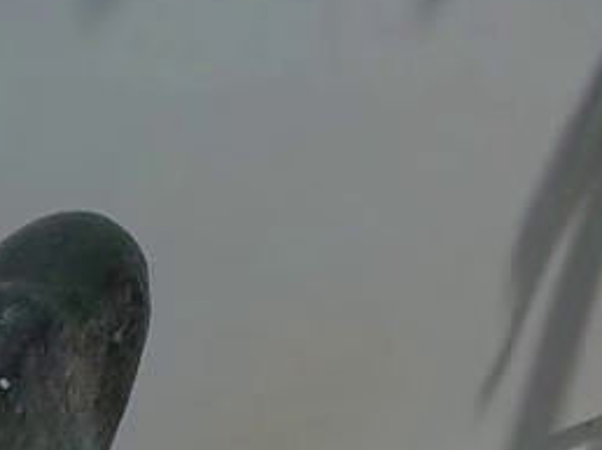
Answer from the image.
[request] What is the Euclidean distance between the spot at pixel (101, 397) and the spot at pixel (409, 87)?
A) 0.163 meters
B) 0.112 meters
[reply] B
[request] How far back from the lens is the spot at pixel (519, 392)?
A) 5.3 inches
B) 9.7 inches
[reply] B
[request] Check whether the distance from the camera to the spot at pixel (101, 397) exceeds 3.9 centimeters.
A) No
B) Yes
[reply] B
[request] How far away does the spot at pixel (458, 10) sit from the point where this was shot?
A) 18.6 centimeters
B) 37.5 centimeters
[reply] A
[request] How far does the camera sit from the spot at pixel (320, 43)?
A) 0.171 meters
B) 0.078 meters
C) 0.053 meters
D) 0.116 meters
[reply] A
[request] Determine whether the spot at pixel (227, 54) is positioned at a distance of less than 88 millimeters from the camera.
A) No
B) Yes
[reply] A
